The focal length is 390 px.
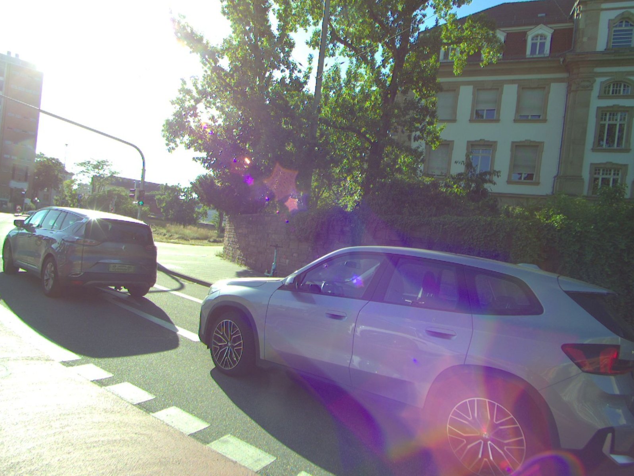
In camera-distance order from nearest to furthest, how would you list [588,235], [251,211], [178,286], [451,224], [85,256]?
[85,256] → [588,235] → [451,224] → [178,286] → [251,211]

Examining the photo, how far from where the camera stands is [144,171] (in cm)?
2010

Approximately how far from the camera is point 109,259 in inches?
277

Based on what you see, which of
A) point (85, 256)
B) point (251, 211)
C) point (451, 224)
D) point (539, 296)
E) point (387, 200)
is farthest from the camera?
point (251, 211)

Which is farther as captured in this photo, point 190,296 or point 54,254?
point 190,296

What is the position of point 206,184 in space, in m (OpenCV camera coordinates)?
(-5.58, -2.60, 19.68)

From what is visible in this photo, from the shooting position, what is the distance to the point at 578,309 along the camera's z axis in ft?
9.15

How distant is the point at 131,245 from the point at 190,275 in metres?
5.92

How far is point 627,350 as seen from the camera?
2.62 metres

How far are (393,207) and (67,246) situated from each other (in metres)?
8.32

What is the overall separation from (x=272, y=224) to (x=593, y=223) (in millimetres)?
10745

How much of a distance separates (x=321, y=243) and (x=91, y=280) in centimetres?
780

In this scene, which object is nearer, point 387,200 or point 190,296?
point 190,296

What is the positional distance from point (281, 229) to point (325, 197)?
35.0 meters

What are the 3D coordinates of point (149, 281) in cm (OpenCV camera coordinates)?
(-331, 82, 763)

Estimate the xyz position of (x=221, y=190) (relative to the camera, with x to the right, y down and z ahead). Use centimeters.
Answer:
(-474, -226, 1932)

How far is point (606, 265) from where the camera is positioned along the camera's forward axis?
816cm

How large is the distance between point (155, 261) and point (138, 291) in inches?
33.8

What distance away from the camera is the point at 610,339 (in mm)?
2634

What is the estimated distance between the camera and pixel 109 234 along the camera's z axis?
7.00 m

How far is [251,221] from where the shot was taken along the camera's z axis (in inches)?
698

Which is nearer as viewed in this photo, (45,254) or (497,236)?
(45,254)

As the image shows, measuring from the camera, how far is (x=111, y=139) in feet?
61.0
